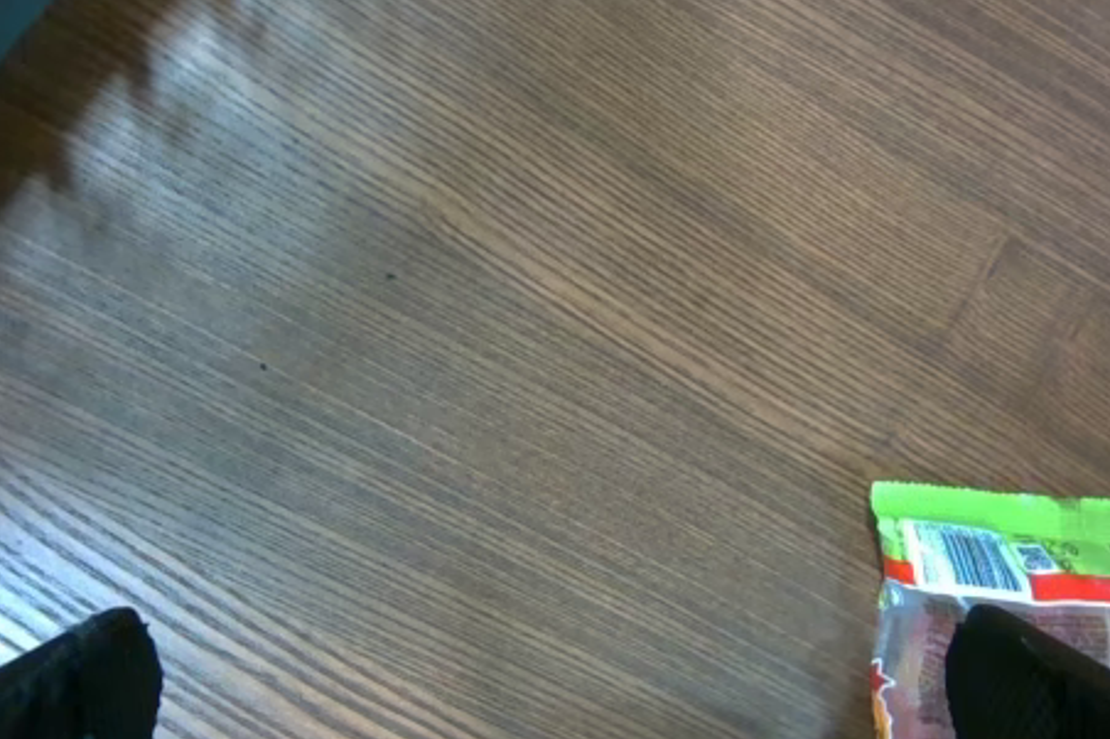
What does the barcode label @ (961, 556) measure across (centimeters)? Round it.
I'd estimate 2cm.
Say the depth of the barcode label @ (961, 556). (Unit: centimeters) Round it.
25cm or so.
